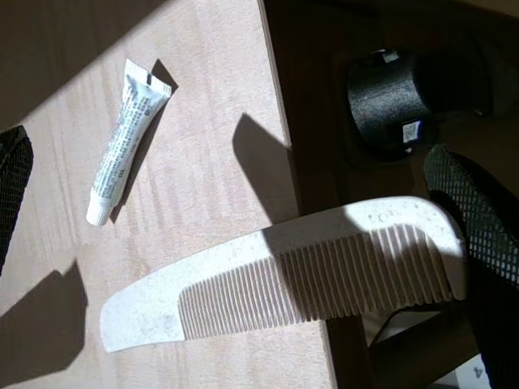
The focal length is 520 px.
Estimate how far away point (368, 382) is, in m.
0.14
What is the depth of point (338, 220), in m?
0.13
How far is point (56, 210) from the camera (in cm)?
27.0
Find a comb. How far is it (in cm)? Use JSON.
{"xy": [289, 274], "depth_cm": 13.9}
